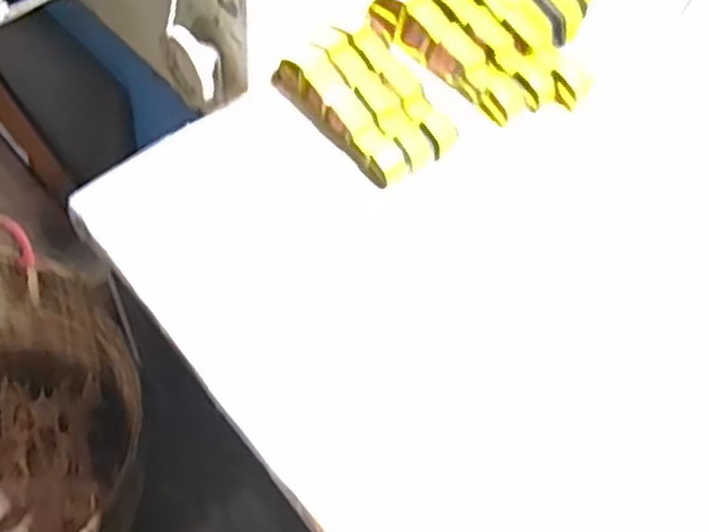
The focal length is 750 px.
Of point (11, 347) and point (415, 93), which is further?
point (11, 347)

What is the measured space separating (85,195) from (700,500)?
0.731 m

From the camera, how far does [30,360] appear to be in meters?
1.406

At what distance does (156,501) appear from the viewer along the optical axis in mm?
1438

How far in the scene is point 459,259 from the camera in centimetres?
90.4

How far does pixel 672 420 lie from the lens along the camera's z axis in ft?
2.735

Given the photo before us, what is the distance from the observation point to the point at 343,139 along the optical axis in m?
0.944

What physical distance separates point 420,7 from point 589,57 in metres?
0.213

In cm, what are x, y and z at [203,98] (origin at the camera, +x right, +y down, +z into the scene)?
(-19.8, -21.0, 96.9)

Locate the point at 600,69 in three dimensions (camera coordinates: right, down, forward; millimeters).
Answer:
(279, -224, 1005)

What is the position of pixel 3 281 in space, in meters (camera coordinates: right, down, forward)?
(-0.646, 0.025, 1.291)

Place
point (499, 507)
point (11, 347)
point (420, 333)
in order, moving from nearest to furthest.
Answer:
point (499, 507)
point (420, 333)
point (11, 347)

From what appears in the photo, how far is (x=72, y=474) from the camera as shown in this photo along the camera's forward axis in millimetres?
1249

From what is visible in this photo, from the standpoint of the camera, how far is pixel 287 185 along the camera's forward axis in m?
0.926

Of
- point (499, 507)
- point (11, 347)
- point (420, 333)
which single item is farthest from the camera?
point (11, 347)

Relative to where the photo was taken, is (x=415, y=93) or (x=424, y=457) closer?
(x=424, y=457)

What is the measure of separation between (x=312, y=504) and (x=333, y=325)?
211 millimetres

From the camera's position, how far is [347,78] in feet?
3.081

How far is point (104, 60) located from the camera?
1.310 m

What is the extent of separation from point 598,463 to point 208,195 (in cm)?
52.7

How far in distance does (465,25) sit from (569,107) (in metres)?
0.163

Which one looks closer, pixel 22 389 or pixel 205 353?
pixel 205 353

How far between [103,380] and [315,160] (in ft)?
2.378
